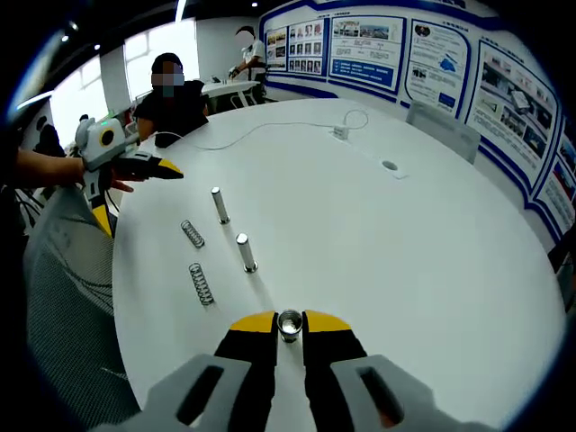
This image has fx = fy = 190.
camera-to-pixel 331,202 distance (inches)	11.8
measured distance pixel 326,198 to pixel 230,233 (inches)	6.3
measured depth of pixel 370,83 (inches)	68.9
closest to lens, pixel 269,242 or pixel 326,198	pixel 269,242
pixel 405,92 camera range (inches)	56.7
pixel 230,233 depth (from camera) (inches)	10.0
